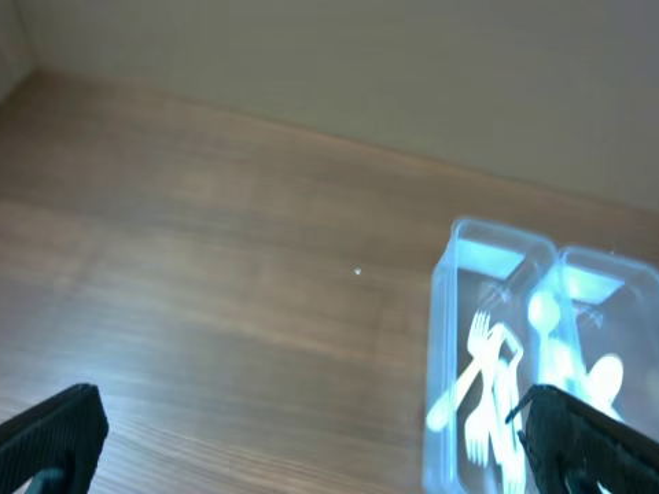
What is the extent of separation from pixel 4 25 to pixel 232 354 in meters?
0.606

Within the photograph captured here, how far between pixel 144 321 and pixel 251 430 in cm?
17.5

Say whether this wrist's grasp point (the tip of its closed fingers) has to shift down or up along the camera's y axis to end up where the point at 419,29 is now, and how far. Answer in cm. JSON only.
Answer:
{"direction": "up", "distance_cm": 31.9}

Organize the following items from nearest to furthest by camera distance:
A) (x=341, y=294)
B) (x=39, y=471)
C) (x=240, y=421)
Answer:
1. (x=39, y=471)
2. (x=240, y=421)
3. (x=341, y=294)

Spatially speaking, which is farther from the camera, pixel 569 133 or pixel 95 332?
pixel 569 133

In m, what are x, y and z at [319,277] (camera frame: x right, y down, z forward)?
(-0.014, 0.040, 0.583)

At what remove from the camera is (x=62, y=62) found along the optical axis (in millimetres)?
721

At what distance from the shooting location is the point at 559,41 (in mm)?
567

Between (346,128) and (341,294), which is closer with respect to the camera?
(341,294)

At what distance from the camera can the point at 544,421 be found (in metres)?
0.089

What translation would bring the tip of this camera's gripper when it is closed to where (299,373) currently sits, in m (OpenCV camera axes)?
(-0.030, 0.110, 0.408)

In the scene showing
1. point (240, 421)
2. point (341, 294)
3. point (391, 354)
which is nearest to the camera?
point (240, 421)

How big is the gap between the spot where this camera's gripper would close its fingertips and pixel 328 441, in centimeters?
41.0

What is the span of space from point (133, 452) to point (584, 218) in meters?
0.722

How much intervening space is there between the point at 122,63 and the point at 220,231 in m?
0.346

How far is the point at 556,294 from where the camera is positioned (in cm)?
53.2

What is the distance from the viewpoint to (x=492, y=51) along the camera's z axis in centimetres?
59.2

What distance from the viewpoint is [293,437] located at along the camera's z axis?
1.521 ft

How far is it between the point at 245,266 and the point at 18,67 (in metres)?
0.513

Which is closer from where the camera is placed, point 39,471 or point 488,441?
point 39,471

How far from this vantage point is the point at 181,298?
53.3cm

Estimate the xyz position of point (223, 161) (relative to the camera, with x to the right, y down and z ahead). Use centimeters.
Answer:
(-16.2, -13.1, 67.5)

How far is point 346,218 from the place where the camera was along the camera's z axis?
2.129ft

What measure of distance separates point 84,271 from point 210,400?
226 millimetres

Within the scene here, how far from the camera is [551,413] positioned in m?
0.087

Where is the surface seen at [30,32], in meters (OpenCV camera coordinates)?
(-0.471, -0.339, 0.683)

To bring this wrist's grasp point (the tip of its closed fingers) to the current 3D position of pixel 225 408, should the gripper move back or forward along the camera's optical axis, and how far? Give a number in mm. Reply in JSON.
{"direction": "forward", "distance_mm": 373}
